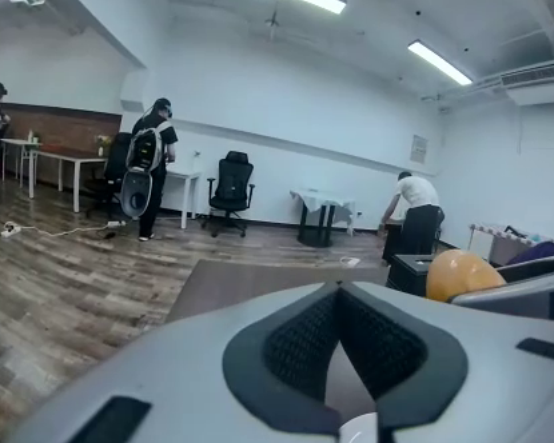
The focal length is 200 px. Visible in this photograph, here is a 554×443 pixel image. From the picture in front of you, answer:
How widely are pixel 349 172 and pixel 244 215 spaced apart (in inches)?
79.82

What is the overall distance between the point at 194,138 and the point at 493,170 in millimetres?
5411

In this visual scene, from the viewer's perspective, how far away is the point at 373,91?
2.987 metres

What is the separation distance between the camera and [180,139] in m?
3.097

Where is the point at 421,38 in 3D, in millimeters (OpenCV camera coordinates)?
(2008, -2747, 1707)

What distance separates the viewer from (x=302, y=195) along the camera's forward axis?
2.675 m

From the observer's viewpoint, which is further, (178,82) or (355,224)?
(355,224)

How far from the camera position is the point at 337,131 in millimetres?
3214

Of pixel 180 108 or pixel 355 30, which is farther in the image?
pixel 180 108

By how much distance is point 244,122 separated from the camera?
3.075 meters

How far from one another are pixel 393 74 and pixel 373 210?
9.200ft

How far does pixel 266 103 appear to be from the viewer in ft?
9.828

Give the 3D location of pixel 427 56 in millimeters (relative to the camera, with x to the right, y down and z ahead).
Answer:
(1830, -2106, 1544)

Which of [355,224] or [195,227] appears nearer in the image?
[195,227]

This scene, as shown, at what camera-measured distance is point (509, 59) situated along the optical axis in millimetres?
1089

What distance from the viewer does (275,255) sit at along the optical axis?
8.610ft

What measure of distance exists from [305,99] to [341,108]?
68.3 cm

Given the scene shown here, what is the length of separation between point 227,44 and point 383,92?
3.014m

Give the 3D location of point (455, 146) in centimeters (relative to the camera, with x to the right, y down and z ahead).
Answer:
(381.0, -153.3, 302.5)

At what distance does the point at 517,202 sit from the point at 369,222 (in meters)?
2.906

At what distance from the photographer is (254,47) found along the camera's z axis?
8.740 feet
